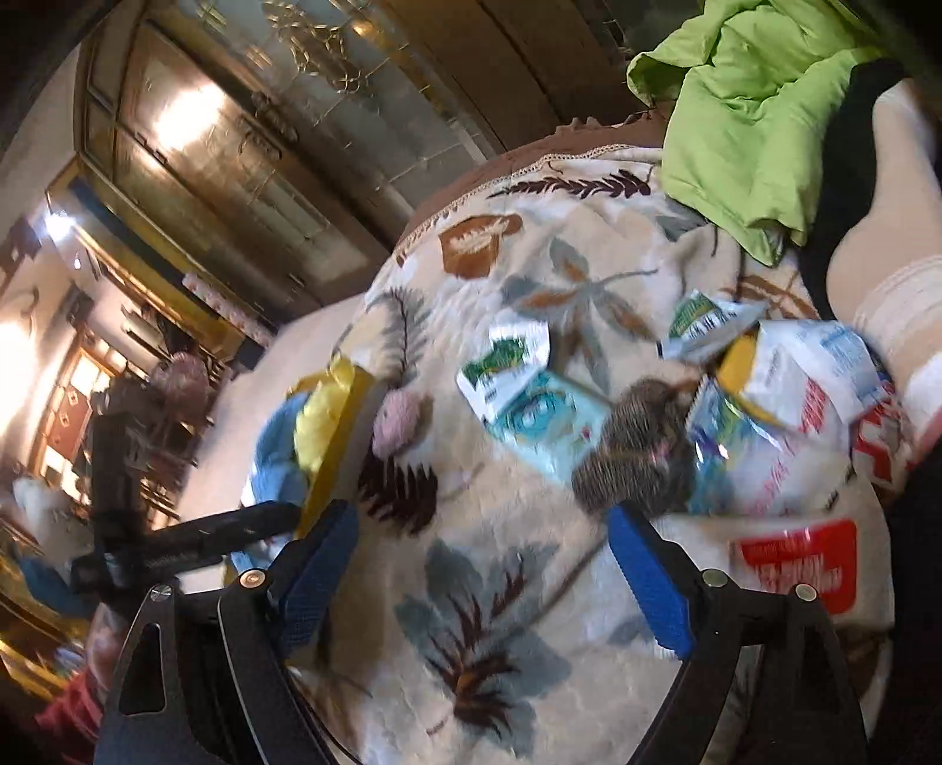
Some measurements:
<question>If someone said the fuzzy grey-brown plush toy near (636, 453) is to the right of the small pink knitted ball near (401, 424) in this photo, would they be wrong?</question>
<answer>no</answer>
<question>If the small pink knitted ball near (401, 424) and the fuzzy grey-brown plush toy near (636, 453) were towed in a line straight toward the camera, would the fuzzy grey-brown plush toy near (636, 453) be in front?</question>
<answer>yes</answer>
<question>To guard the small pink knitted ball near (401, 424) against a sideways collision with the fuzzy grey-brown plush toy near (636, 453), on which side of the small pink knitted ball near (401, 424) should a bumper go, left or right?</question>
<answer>right</answer>
